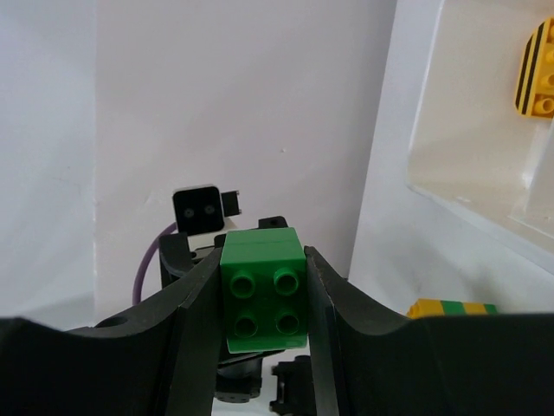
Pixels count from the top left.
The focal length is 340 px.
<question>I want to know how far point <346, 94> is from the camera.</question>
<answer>69.3 cm</answer>
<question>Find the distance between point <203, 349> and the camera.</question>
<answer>9.6 cm</answer>
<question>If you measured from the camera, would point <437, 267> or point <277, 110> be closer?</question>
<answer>point <437, 267></answer>
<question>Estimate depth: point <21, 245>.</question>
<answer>77.9 cm</answer>
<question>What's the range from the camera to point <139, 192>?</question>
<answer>70.7 cm</answer>
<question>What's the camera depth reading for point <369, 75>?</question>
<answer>68.6 cm</answer>
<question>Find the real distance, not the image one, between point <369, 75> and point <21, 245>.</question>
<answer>85.7 cm</answer>
